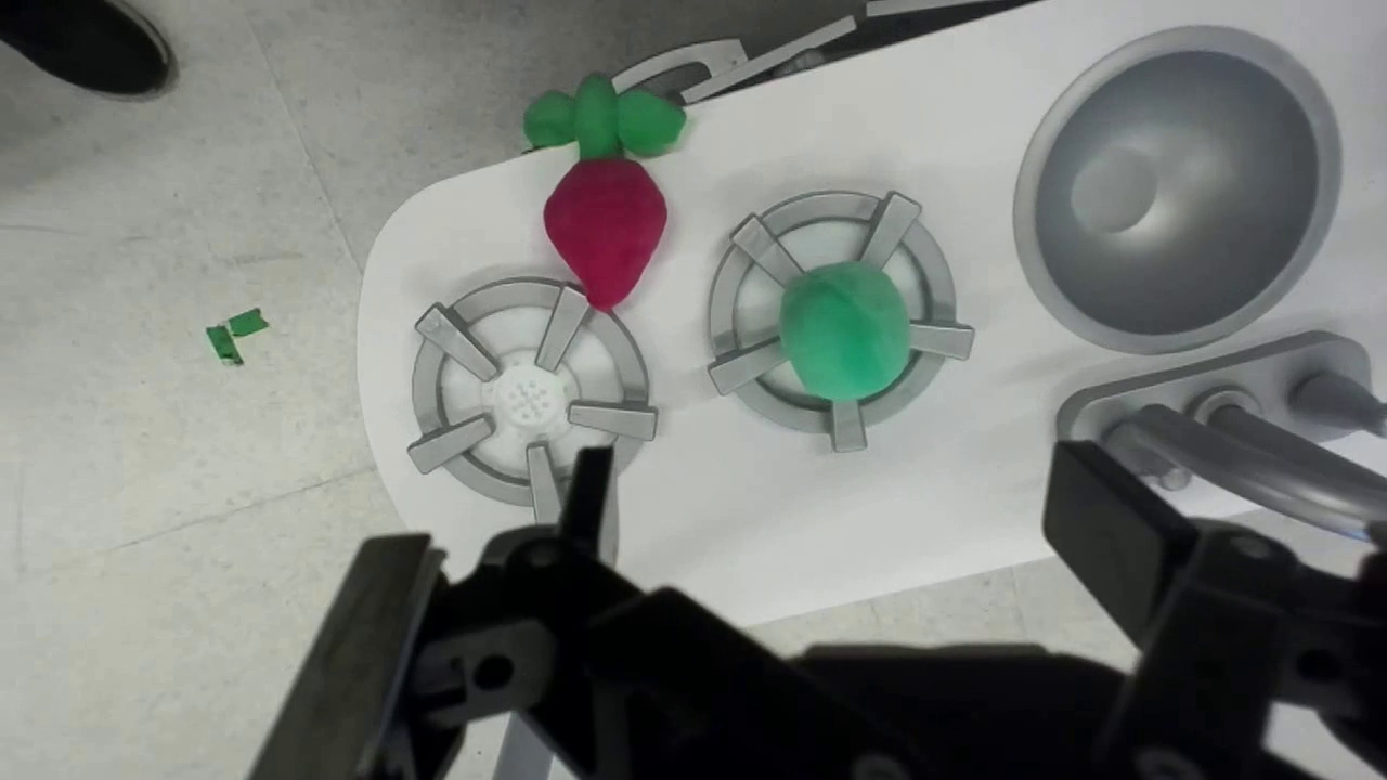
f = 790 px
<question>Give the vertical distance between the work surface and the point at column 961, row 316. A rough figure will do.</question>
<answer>0.00 m</answer>
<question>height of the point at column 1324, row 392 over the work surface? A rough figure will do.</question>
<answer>0.03 m</answer>
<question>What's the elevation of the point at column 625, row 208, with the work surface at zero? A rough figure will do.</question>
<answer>0.04 m</answer>
